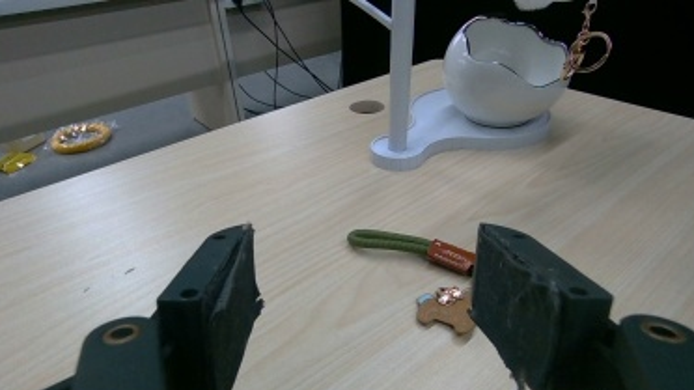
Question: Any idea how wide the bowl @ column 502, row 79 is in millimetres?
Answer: Measured across, the bowl @ column 502, row 79 comes to 128 mm.

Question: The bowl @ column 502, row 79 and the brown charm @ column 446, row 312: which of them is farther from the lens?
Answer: Of the bowl @ column 502, row 79 and the brown charm @ column 446, row 312, the more distant from the viewpoint is the bowl.

